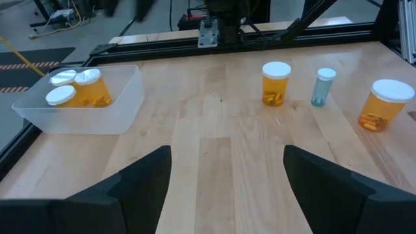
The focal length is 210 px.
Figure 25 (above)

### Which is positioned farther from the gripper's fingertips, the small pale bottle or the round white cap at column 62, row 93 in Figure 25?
The round white cap.

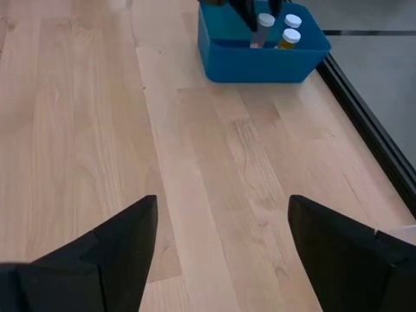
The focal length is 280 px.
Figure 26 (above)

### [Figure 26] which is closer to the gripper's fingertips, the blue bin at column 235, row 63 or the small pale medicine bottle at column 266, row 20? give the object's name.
The blue bin.

